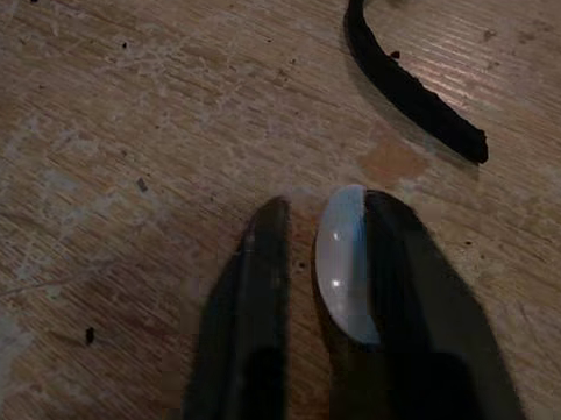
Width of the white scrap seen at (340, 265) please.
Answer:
1.1 cm
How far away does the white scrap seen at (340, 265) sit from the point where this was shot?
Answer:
9.9 cm
